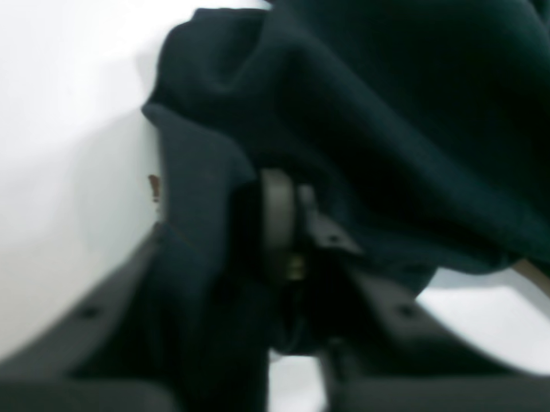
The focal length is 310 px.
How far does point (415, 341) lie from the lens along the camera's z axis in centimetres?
5.8

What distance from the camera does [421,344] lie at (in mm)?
57

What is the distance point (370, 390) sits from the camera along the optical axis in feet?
0.13

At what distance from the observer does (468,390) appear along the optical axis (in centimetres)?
4.2

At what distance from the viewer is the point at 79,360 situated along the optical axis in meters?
0.05
